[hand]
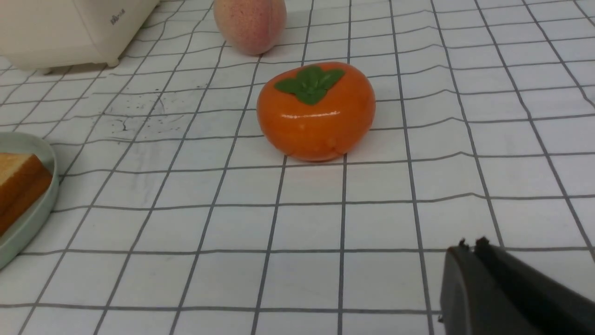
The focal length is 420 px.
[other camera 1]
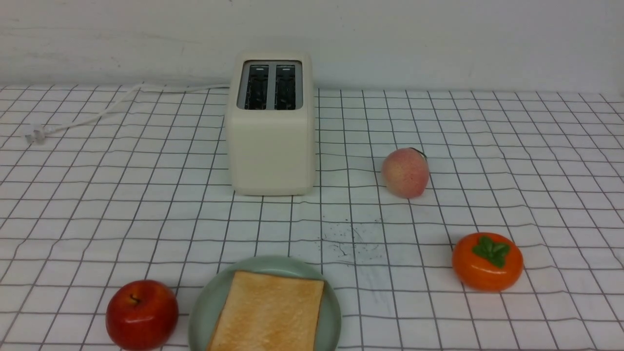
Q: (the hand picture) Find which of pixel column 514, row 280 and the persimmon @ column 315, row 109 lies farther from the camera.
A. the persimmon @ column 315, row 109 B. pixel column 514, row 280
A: A
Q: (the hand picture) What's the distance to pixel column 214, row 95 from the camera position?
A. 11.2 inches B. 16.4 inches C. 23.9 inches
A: B
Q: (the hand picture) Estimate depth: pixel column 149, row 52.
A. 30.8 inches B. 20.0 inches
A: B
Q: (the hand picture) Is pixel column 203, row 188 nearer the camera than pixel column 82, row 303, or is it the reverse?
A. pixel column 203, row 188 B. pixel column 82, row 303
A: B
